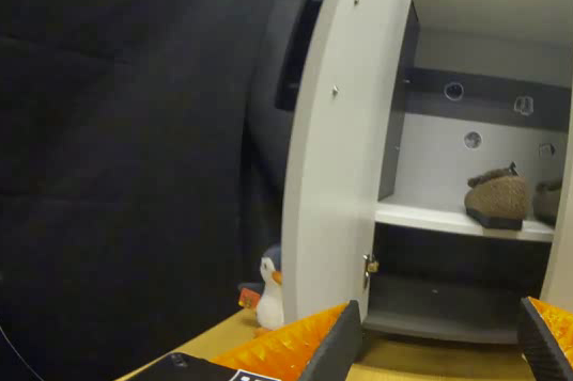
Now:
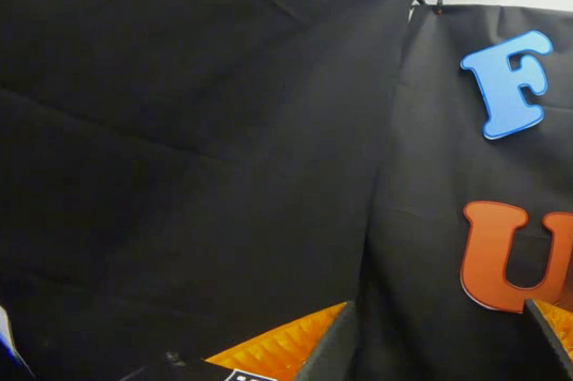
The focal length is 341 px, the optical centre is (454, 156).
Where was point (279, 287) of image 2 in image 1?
[177, 167]
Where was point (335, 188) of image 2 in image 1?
[219, 83]
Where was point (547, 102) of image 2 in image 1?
hidden
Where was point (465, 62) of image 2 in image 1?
out of view
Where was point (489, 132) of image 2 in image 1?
hidden
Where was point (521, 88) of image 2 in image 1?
out of view
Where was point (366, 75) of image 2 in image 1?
out of view
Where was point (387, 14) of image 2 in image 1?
out of view
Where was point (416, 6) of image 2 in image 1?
out of view
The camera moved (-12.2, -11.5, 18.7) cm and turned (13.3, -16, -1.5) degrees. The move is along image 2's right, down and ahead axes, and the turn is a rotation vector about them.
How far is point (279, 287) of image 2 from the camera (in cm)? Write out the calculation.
In image 1: (177, 167)
Lens distortion: too large to triangulate
Depth ≈ 55.0 cm
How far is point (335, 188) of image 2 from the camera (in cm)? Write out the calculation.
In image 1: (219, 83)
Lens distortion: too large to triangulate
Depth ≈ 68.0 cm
